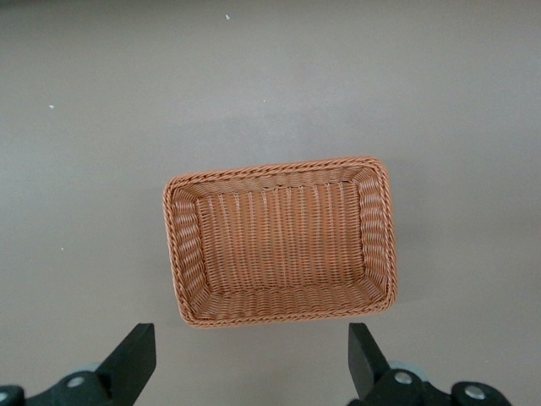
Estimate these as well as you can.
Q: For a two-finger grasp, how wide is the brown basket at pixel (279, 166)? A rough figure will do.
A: About 24 centimeters.
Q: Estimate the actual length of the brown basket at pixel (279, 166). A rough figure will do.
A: I make the brown basket at pixel (279, 166) about 34 centimeters.
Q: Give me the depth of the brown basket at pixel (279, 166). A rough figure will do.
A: The depth is 49 centimeters.
